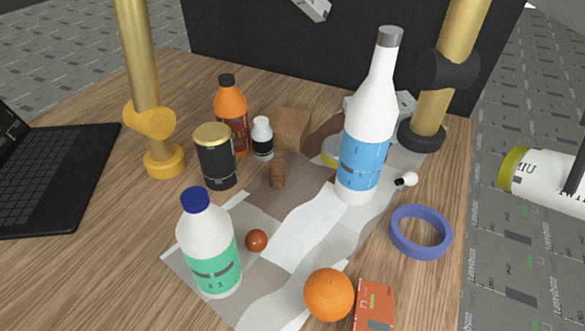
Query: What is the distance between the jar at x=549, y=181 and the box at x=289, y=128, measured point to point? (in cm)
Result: 43.7 cm.
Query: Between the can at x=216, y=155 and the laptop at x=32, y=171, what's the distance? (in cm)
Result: 39.5 cm.
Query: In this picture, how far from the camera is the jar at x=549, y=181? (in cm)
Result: 35.8 cm.
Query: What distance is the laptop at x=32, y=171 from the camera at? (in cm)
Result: 60.4 cm.
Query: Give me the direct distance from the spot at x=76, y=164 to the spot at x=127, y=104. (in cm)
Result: 20.2 cm.
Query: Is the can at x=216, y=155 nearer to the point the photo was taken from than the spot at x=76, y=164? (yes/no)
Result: Yes.
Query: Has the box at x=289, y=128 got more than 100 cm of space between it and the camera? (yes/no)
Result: No.
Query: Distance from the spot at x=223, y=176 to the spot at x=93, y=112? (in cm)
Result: 46.1 cm.
